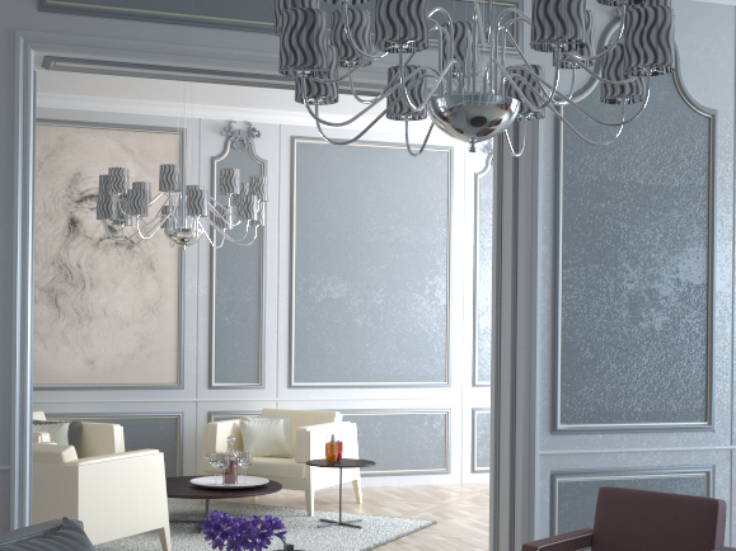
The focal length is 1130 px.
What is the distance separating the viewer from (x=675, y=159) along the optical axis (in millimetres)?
5048

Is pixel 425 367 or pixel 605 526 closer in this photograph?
pixel 605 526

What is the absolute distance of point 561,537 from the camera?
12.7 feet

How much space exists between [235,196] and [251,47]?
8.21 feet

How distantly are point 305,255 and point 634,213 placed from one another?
367cm

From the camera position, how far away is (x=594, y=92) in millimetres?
4920

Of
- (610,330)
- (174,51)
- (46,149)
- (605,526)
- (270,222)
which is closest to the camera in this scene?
(605,526)

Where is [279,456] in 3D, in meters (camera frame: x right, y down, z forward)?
(-0.60, 1.22, 7.53)

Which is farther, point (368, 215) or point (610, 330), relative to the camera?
point (368, 215)

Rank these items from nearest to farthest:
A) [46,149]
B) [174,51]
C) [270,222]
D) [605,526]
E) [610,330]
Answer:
[605,526] < [174,51] < [610,330] < [46,149] < [270,222]

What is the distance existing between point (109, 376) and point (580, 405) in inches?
156

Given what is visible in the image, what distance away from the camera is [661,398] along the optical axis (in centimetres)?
498

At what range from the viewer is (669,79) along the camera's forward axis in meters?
5.05

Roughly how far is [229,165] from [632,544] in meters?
4.94

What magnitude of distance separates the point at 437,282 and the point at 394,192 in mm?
760

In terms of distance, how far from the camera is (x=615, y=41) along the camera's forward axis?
255 cm

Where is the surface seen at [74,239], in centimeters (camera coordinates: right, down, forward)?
(-201, -25, 770)

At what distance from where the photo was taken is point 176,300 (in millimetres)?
7914

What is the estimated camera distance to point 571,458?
481 cm

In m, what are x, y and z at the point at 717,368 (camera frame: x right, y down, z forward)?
(1.57, 0.42, 5.08)

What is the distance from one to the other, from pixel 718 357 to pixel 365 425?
3.72 m

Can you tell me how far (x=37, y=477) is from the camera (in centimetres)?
518

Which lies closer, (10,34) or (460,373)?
(10,34)
